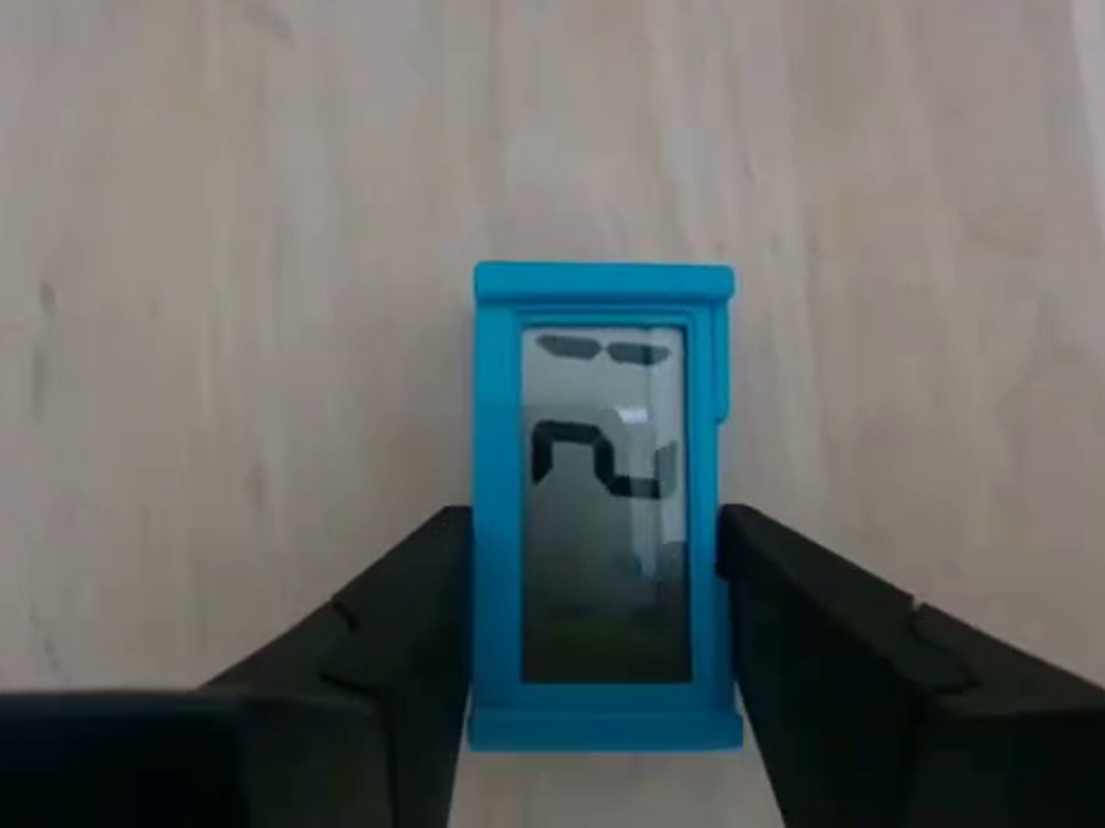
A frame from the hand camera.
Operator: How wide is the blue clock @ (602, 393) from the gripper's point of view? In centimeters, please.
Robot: I'd put it at 3.1 centimetres.
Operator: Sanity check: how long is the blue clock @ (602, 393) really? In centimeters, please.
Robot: It's about 6.1 centimetres long.
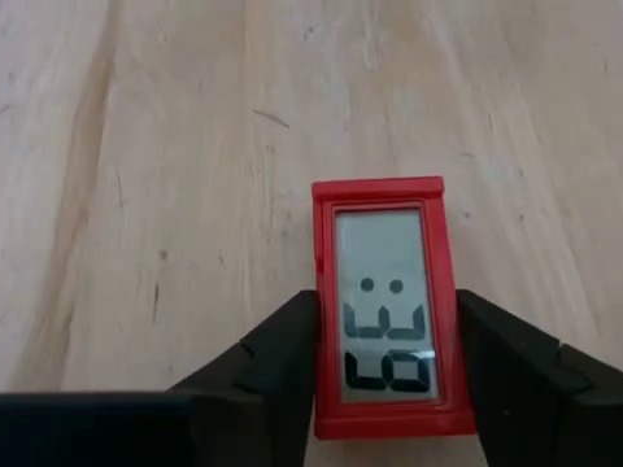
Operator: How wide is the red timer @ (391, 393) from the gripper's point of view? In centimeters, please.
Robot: I'd put it at 3.0 centimetres.
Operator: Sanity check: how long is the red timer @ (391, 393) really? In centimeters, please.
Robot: It's about 5.7 centimetres long.
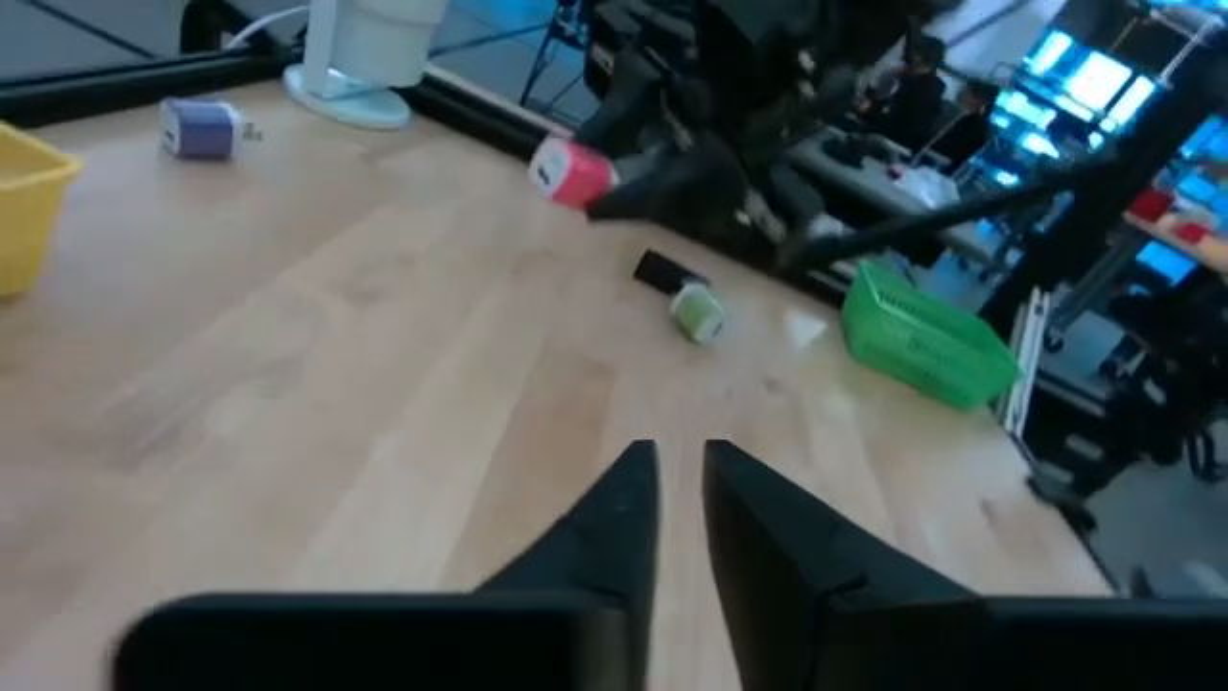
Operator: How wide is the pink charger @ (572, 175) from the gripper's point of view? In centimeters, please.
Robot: I'd put it at 4.0 centimetres.
